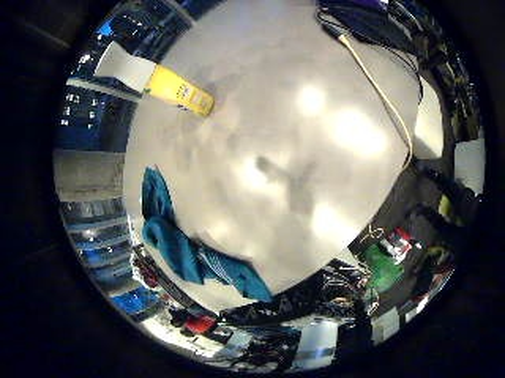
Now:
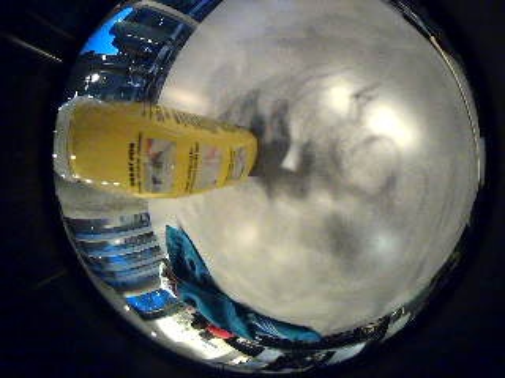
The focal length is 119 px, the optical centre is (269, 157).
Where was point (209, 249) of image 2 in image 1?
[176, 175]
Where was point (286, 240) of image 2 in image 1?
[219, 142]
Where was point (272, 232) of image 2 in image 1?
[213, 140]
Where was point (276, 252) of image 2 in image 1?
[215, 152]
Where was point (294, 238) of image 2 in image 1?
[222, 140]
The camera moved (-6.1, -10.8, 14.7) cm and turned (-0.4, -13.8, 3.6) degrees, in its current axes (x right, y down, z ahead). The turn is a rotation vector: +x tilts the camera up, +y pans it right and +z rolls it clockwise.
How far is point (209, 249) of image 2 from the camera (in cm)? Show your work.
Match in image 1: (176, 175)
Lens distortion: too large to triangulate
Estimated depth ~ 16.5 cm
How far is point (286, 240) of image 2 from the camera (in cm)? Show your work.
Match in image 1: (219, 142)
Lens distortion: too large to triangulate
Estimated depth ~ 10.0 cm
